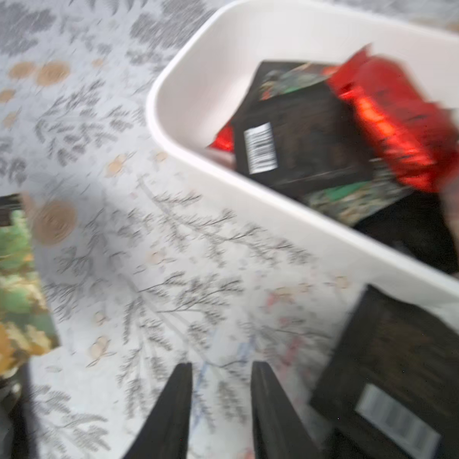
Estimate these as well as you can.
Is the gripper situated to the left of the black barcode packet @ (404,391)?
yep
To move the black barcode packet @ (404,391) onto the spot where the barcode sachet @ (381,410) is, which way and how far in camera left/right, up/down and forward/back?
1.5 cm left, 0.8 cm down, 0.3 cm back
